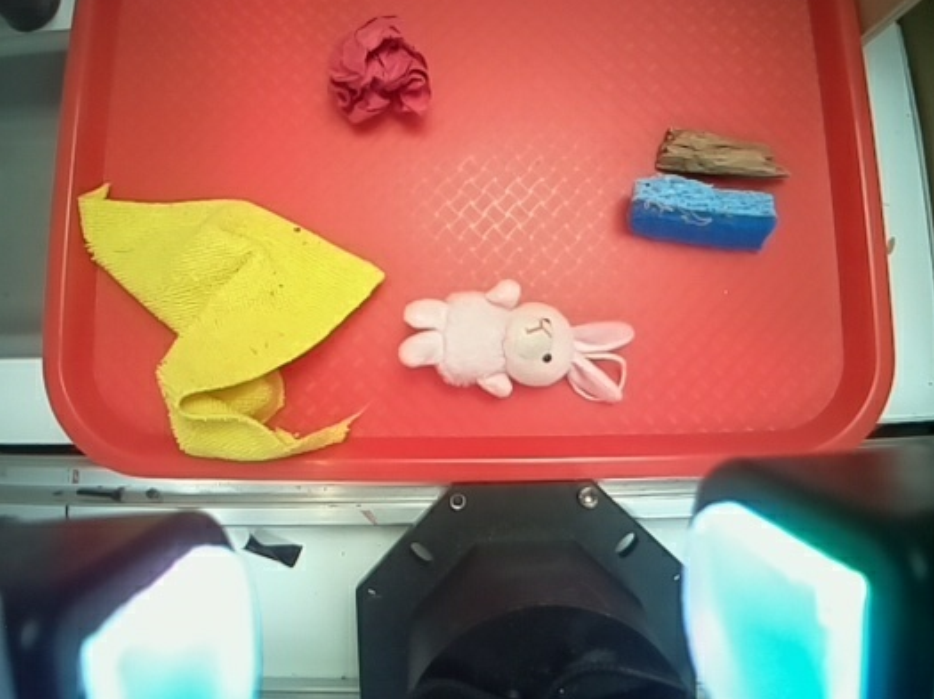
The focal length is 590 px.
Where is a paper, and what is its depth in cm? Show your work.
Position in the image: (378, 72)
Endpoints: (327, 77), (426, 62)
Size in the image = sqrt((426 - 327)^2 + (77 - 62)^2) = 100 px
Actual size ≈ 5.0 cm
Distance = focal length * actual size / size in the image = 590 * 5.0 / 100 = 29.5 cm
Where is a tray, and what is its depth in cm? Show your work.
Position in the image: (470, 450)
Endpoints: (57, 184), (877, 184)
Size in the image = 877 - 57 = 820 px
Actual size ≈ 41.5 cm
Distance = focal length * actual size / size in the image = 590 * 41.5 / 820 = 29.9 cm
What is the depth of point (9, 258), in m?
0.30
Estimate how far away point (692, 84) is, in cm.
30.6
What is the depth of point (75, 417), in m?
0.27
